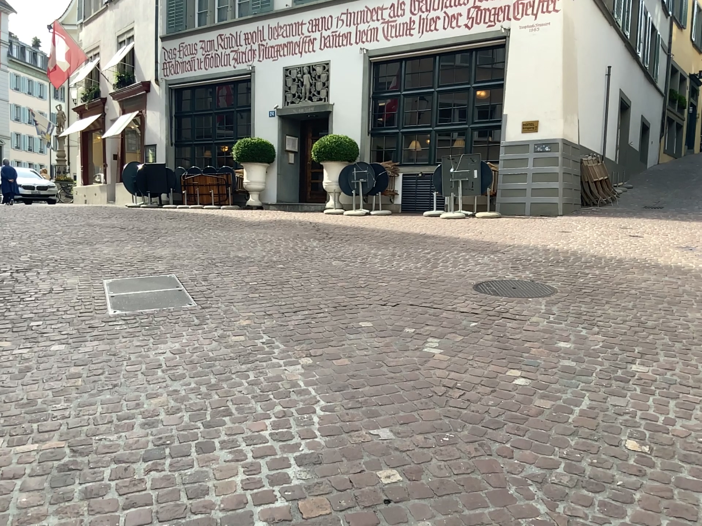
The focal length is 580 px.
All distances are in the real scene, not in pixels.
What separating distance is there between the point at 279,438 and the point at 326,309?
221cm

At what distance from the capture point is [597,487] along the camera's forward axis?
2223 millimetres

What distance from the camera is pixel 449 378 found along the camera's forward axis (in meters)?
3.30

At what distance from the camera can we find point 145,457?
7.97ft

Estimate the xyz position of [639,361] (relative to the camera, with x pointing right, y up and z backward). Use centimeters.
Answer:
(175, -59, -348)

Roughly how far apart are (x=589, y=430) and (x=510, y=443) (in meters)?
0.41

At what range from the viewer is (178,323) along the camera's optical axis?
14.3 feet

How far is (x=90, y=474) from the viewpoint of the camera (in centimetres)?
230

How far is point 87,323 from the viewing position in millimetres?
4332

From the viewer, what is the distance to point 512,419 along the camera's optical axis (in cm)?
280

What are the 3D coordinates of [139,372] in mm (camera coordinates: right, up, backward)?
(-1174, -626, -3342)

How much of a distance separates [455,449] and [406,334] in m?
1.59

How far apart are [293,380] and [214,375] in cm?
46

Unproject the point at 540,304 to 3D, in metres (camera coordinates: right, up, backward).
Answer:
(1.60, -0.34, -4.81)

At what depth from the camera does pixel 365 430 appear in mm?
2689

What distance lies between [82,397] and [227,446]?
973 millimetres

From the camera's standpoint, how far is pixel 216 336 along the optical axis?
402 centimetres
